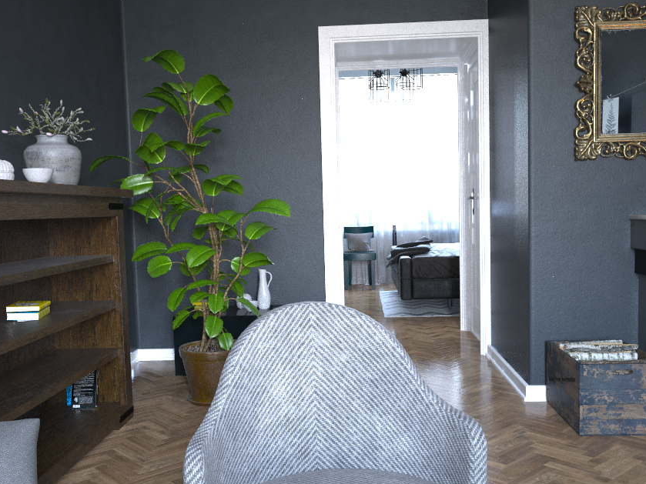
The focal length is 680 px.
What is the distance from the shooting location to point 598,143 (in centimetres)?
350

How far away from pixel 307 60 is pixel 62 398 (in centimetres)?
269

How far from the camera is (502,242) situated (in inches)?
168

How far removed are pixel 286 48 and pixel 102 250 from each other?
6.78 ft

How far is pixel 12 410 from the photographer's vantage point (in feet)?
7.80

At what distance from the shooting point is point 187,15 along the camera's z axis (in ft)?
15.6

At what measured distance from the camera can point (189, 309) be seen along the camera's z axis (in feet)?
15.2

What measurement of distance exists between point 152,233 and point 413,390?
3553 mm

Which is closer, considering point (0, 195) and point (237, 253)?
point (0, 195)

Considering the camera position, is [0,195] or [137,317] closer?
[0,195]

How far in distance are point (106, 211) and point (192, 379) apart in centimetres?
104

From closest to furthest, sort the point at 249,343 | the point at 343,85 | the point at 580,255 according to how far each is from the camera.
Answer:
1. the point at 249,343
2. the point at 580,255
3. the point at 343,85

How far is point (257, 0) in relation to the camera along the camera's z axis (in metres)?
4.72

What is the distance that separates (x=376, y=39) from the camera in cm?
468

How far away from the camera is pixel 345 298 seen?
7.95 meters

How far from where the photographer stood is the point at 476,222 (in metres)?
5.38

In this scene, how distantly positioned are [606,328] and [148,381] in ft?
8.84

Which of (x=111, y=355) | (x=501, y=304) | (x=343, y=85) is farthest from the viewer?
(x=343, y=85)

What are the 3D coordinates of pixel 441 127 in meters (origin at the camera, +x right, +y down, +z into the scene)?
(1.58, -1.53, 9.17)

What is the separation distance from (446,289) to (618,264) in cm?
295

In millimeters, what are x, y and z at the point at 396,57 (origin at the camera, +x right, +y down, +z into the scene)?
(581, -1465, 5469)

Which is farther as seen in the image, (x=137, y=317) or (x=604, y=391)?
(x=137, y=317)

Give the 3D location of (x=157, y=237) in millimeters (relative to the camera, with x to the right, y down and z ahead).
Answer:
(-1173, -32, 4840)
